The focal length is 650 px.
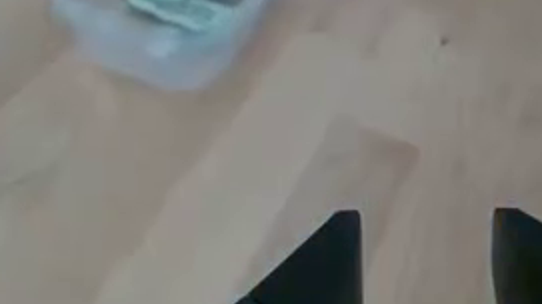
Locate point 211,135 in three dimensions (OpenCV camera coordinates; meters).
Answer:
(-0.028, -0.009, 0.321)

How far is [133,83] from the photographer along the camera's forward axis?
336mm

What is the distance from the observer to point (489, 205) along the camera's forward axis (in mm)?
311

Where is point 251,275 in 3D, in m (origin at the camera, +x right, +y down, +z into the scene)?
(-0.007, 0.051, 0.278)

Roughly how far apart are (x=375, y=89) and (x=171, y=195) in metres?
0.127

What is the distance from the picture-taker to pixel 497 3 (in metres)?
0.415

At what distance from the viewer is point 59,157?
1.001ft

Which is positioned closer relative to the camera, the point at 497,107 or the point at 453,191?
the point at 453,191

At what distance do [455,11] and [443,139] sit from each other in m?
0.112

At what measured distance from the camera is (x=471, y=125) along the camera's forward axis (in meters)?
0.343

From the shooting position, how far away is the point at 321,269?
0.083 m

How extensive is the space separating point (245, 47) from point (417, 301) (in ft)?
0.551

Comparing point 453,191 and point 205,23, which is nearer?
point 453,191

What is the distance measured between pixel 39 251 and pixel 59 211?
0.019 meters

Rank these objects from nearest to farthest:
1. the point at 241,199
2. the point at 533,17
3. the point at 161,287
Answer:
the point at 161,287 → the point at 241,199 → the point at 533,17

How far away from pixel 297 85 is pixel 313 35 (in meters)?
0.043

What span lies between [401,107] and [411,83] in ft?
0.067

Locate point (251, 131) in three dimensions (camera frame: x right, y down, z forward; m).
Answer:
(-0.009, -0.011, 0.326)

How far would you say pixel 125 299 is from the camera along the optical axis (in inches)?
10.54

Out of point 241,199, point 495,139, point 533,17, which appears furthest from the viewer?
point 533,17

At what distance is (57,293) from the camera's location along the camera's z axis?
0.875 ft

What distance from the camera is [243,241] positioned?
28.7cm

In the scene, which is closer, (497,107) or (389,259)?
(389,259)
